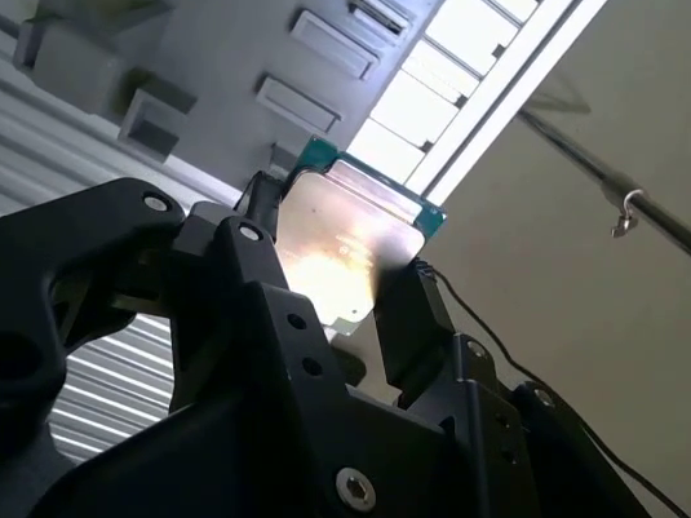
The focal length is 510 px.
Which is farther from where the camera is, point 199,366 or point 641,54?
point 641,54

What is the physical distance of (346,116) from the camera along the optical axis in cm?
35.8

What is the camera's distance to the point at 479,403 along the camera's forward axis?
9.3 cm

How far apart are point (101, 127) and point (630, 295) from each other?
5.006 feet

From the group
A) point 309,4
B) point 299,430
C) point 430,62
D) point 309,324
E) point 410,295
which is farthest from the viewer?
point 430,62

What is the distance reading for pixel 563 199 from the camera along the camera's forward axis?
132.4 centimetres

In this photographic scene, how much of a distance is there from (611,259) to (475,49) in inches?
49.75

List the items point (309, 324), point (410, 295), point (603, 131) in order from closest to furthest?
point (309, 324) → point (410, 295) → point (603, 131)

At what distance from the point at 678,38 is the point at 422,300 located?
1.34m

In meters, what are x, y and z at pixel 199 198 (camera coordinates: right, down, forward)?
(-0.114, -0.047, 0.394)

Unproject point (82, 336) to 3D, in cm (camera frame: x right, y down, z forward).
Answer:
(-4.8, 1.4, 9.0)

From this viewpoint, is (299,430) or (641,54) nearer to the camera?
(299,430)

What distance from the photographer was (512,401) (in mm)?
114

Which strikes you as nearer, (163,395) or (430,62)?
(430,62)

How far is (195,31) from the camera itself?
322mm

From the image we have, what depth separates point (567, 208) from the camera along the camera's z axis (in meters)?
1.34

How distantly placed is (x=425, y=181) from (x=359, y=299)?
10.21 inches

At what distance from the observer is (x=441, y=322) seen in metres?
0.13

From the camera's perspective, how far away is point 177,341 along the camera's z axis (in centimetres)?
9.9

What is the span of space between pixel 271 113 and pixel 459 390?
0.29 meters

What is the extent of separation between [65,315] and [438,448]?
0.217 feet

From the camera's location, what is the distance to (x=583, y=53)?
45.60 inches

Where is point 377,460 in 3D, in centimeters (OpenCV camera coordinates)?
(0.4, 2.7, 6.8)
